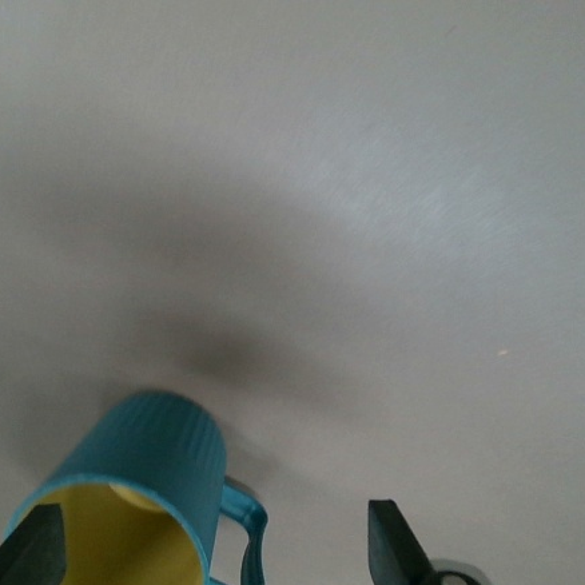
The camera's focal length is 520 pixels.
Prompt: The camera is staying still. Which way should the cup located at (147, 460) move so it's centred from side to side in the photo?
Response: Right.

Prompt: Does forward motion of 2 cm put the gripper's fingertips on the near side of the point level with the cup located at (147, 460)? Answer yes or no.
Response: Yes.

